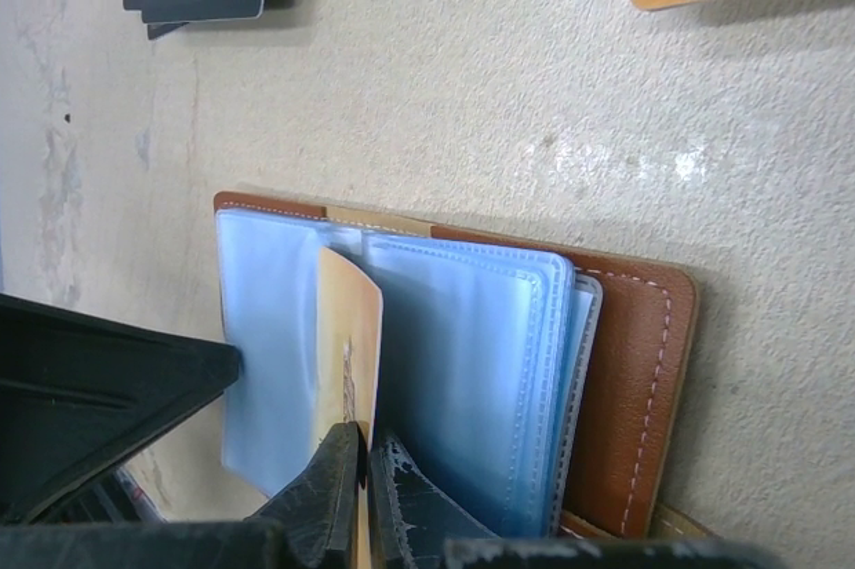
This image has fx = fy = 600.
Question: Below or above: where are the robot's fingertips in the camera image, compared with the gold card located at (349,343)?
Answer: Below

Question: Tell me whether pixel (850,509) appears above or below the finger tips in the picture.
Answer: Below

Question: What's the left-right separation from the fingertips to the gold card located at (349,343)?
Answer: Left 0.2 in

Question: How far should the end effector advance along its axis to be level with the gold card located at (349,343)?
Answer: 0.7 in

